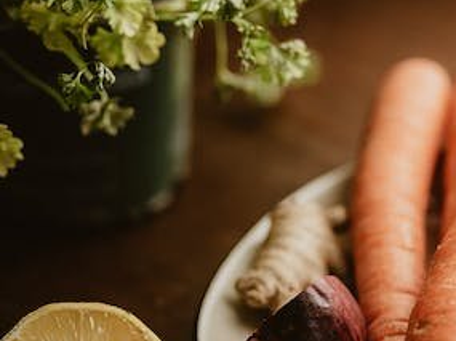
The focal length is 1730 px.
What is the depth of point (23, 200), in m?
0.663
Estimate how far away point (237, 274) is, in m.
0.630
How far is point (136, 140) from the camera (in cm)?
66.1
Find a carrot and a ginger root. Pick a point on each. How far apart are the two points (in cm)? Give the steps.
Carrot: at (396, 226), depth ≈ 65.0 cm
Ginger root: at (293, 253), depth ≈ 62.7 cm
Offset across the image ≈ 3.9 cm
Depth offset = 65.0 − 62.7 = 2.3 cm
Total distance = √(offset across the image² + depth offset²) = √(3.9² + 2.3²) = 4.5 cm
